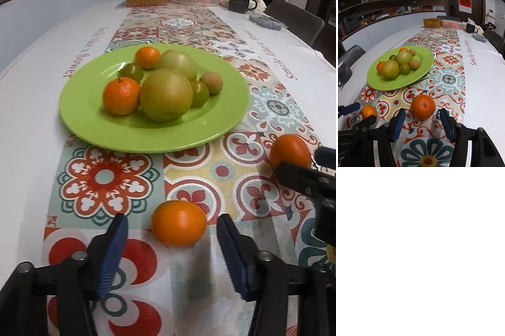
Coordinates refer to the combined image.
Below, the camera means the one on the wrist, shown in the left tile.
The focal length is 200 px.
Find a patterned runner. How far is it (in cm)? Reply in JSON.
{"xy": [106, 180], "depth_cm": 15.7}
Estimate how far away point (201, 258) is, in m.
0.125
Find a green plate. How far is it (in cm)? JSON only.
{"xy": [77, 115], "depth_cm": 17.7}
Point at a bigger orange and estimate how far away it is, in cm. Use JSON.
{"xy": [289, 151], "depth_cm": 14.0}
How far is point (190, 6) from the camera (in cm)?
58.5
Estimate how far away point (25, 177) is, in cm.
15.6
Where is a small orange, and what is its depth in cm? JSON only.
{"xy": [178, 222], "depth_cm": 11.3}
